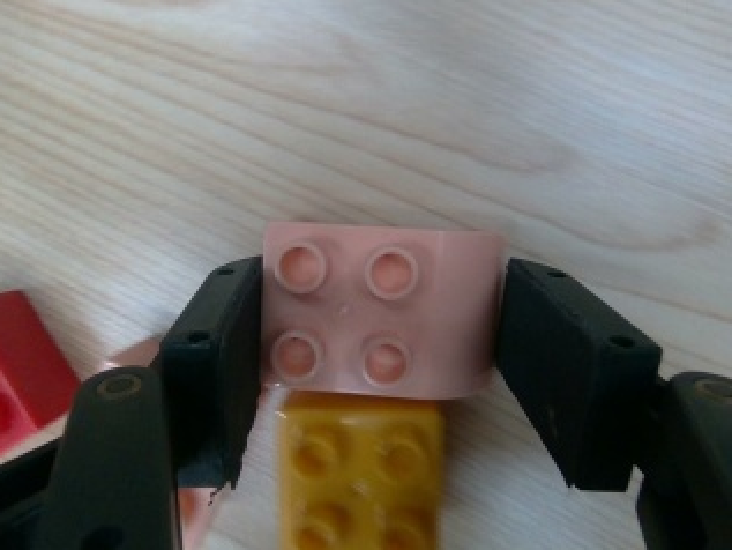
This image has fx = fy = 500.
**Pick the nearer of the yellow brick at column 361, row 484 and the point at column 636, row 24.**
the yellow brick at column 361, row 484

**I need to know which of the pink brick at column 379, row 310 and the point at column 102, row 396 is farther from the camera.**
the pink brick at column 379, row 310

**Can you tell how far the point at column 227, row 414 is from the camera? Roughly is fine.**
about 7cm

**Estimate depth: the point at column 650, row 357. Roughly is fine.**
about 7cm

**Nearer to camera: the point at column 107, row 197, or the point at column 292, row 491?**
the point at column 292, row 491

